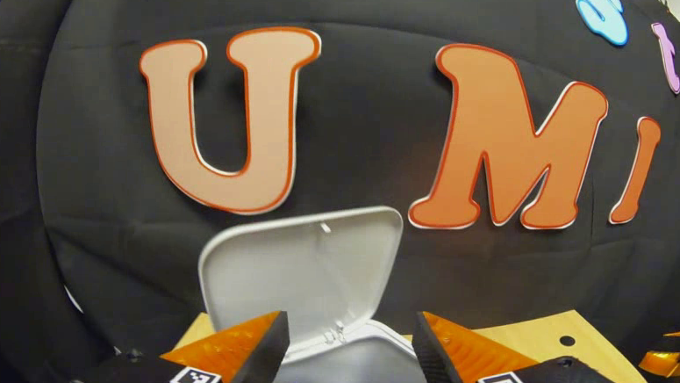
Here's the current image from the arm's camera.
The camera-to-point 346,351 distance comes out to 35.0 cm.
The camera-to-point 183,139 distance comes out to 40.1 cm.
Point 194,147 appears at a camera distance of 40.5 cm.
